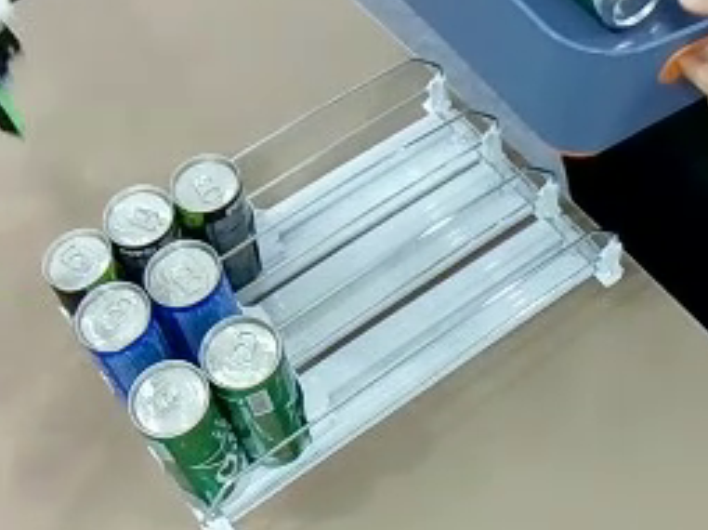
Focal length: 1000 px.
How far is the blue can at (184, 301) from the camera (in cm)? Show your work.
Physical size ≈ 4.9 cm
Opposite edges: (157, 313), (227, 284)
Size in pixels = √((227 - 157)² + (313 - 284)²) = 76 px
Depth = focal length × physical size / size in pixels = 1000 × 4.9 / 76 = 64.5 cm
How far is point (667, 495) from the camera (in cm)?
71.2
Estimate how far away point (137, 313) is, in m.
0.613
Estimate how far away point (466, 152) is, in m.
0.849
